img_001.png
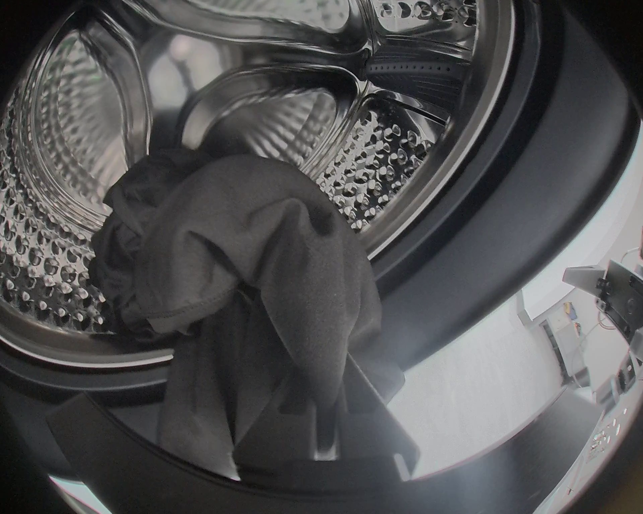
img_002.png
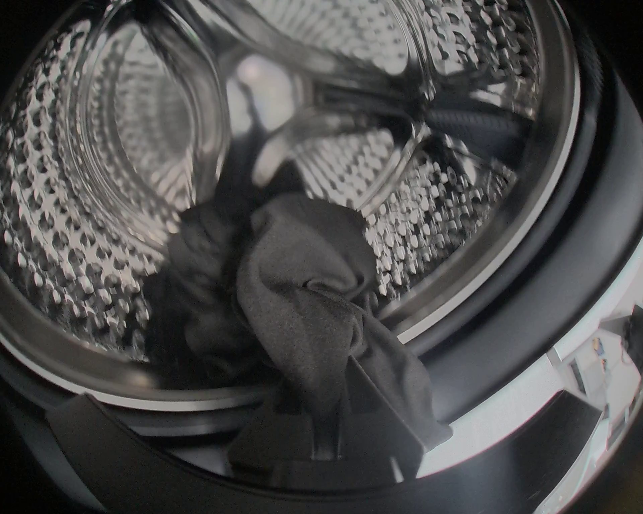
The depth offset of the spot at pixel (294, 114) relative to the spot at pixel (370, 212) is -6.5 inches.
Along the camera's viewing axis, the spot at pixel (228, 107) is 4.8 inches out.
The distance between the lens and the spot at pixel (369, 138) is 9.2 inches.
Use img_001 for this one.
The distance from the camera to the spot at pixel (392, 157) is 8.3 inches.
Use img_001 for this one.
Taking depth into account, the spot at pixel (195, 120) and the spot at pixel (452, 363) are 36.6 inches apart.
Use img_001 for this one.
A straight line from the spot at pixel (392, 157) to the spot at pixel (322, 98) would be 5.6 inches long.
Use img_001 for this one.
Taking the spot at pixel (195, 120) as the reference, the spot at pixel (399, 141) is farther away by 2.6 inches.
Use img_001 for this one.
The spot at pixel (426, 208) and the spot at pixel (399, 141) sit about 6.6 inches from each other.
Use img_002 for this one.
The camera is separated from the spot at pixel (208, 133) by 5.2 inches.
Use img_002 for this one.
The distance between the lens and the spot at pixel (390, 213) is 11.3 inches.
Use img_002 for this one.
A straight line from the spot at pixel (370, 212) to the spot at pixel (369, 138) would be 5.3 inches long.
